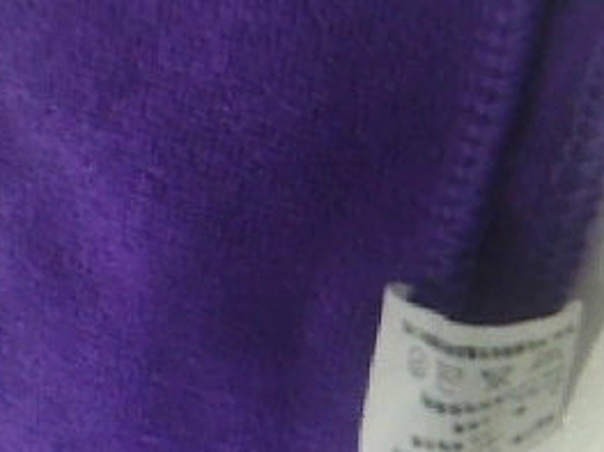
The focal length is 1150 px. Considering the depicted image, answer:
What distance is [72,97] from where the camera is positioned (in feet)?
0.51

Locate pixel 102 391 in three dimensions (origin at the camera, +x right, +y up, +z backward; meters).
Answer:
(-0.028, -0.023, -0.162)

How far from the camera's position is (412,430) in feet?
0.42

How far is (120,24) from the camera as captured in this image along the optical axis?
148 mm

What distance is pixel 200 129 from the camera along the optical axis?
145 mm

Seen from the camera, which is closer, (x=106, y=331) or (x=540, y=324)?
(x=540, y=324)

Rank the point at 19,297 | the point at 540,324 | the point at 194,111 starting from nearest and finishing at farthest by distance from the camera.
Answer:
the point at 540,324 < the point at 194,111 < the point at 19,297

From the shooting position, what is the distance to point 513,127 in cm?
12.7

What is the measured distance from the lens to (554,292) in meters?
0.13

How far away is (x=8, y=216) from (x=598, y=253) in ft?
0.27

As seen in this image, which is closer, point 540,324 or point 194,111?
point 540,324

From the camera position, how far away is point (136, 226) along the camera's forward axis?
153mm

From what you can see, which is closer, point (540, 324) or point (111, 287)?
point (540, 324)

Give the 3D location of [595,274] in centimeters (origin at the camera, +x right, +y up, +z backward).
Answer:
(3.3, -0.5, -13.0)

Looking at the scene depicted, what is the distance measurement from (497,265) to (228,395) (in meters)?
0.04

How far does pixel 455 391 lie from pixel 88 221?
6.0 cm

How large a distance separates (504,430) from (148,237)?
0.176 feet

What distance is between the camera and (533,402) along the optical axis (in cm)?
12.9

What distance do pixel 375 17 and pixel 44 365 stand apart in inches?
2.84

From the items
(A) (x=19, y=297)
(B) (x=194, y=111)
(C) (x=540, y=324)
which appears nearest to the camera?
(C) (x=540, y=324)

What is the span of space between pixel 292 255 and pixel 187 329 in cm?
2.0

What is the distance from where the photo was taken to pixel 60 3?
15.2 cm

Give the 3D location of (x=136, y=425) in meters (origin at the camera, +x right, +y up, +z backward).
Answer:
(-0.023, -0.028, -0.160)
